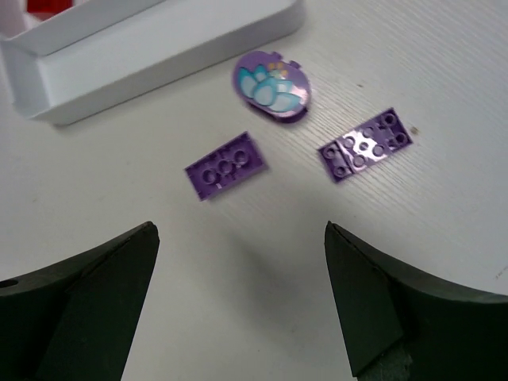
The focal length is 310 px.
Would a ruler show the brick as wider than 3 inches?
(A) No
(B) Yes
A
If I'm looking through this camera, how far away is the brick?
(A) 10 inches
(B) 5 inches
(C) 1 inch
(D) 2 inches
A
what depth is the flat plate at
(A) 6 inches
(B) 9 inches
B
